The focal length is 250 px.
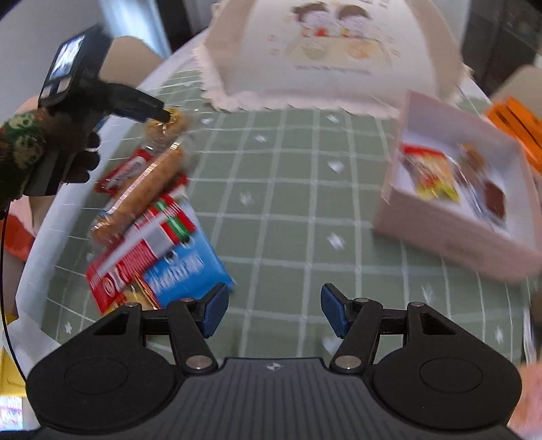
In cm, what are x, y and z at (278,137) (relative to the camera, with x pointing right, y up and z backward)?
(0.7, 12.0, -32.0)

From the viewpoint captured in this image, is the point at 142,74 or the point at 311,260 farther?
the point at 142,74

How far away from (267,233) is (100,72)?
97.9cm

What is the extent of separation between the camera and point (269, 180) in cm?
28.2

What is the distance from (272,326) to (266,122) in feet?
0.893

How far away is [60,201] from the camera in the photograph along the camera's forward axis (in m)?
0.319

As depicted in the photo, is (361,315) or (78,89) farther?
(78,89)

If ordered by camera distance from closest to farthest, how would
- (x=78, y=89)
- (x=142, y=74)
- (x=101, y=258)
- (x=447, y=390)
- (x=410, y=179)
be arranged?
(x=447, y=390)
(x=78, y=89)
(x=101, y=258)
(x=410, y=179)
(x=142, y=74)

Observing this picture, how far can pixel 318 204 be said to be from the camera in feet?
0.852

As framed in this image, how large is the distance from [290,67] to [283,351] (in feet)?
1.241

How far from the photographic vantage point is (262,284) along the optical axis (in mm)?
222

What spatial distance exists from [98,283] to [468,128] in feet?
1.562

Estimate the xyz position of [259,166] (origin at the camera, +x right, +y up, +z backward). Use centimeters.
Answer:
(-1.6, 7.3, -29.6)

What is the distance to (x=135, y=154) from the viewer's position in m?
0.334

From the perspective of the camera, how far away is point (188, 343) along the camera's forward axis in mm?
63

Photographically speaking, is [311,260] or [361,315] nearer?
[361,315]

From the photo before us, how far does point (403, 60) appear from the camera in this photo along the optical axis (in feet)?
0.939

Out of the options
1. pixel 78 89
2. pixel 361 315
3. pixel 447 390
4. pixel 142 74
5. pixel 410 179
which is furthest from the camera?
pixel 142 74

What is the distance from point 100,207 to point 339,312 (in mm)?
339

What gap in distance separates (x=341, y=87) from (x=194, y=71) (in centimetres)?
36.2

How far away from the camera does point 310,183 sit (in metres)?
0.275

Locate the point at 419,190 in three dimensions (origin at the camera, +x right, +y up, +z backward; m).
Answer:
(0.166, 0.043, -0.252)

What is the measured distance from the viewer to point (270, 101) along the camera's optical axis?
36.1 centimetres
